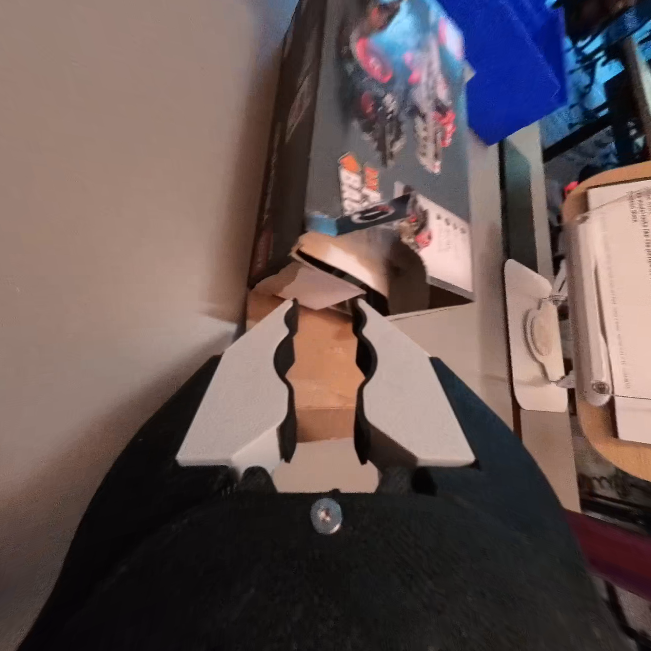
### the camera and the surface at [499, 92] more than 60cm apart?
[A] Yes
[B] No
B

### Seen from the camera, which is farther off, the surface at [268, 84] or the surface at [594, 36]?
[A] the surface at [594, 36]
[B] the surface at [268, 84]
A

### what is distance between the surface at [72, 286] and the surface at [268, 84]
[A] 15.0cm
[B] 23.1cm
B

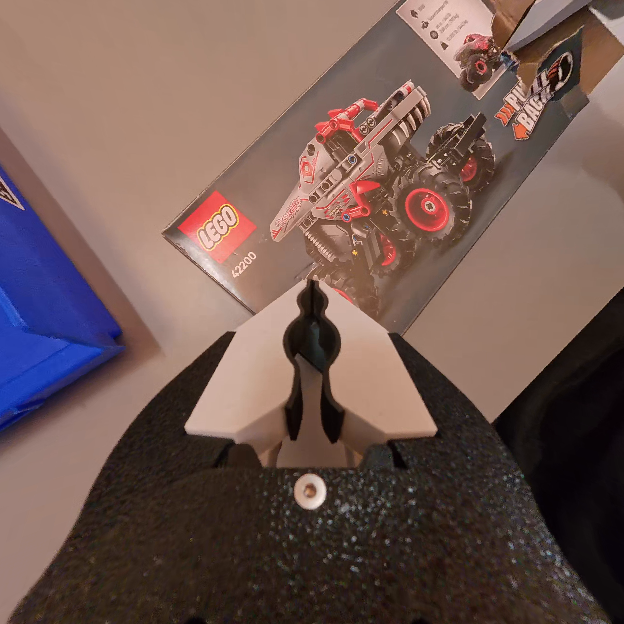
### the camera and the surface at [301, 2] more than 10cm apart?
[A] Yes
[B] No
A

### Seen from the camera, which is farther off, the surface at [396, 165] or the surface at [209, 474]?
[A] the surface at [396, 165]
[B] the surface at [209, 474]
A

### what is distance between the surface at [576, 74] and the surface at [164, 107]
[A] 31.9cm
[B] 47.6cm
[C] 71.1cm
A

